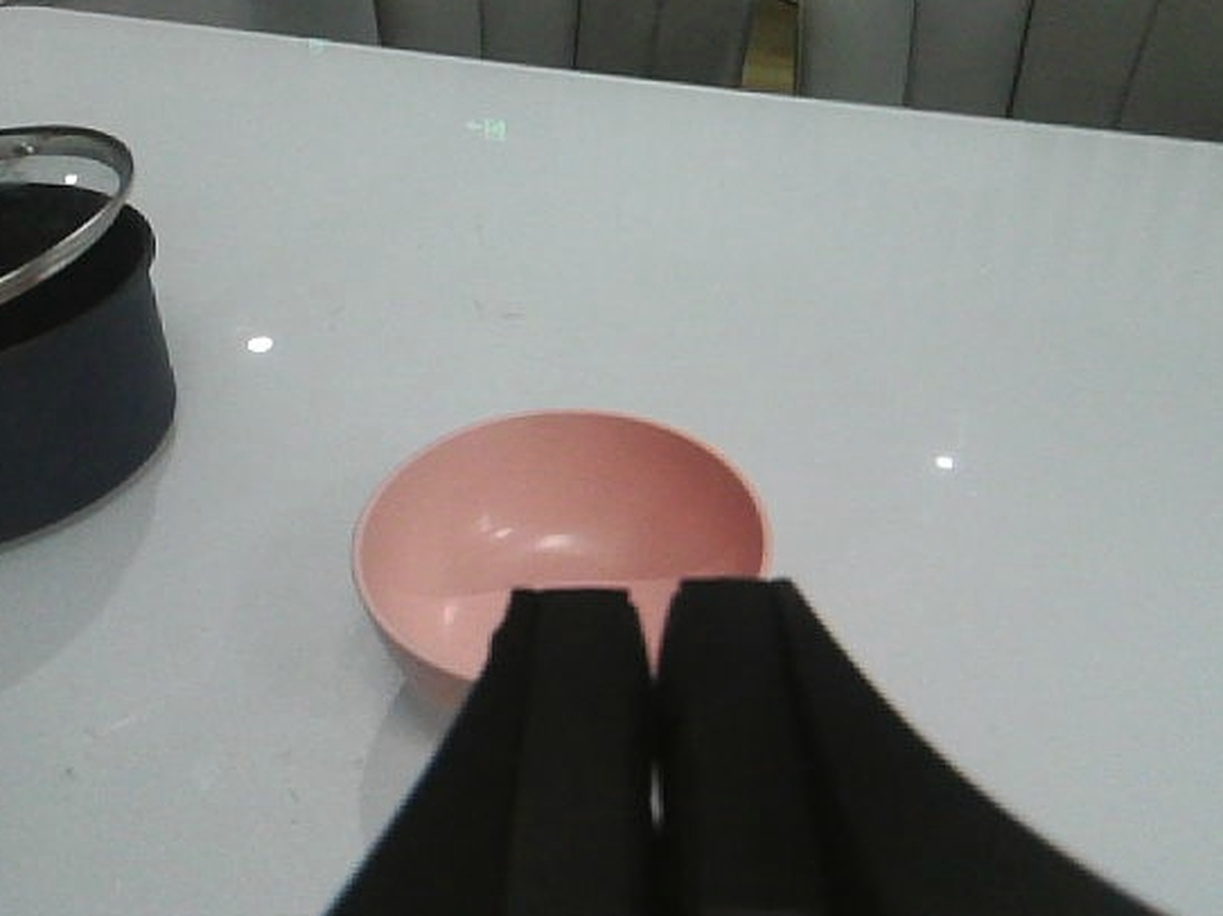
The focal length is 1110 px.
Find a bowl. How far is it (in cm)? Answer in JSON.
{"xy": [531, 501], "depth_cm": 40.8}
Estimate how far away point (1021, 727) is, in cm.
36.6
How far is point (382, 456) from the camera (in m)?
0.48
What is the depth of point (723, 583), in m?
0.11
